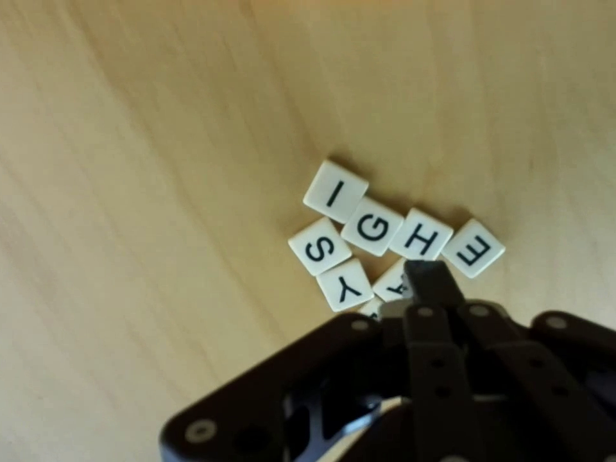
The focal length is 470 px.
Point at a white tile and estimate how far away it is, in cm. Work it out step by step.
Location: (473, 249)
Edge pixels: (456, 233), (488, 265)
Size in the image = √((488 - 456)² + (265 - 233)²) = 45 px
Real size ≈ 1.8 cm
Depth = focal length × real size / size in the image = 470 × 1.8 / 45 = 18.8 cm
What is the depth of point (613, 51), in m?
0.158
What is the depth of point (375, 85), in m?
0.163
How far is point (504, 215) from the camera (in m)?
0.181
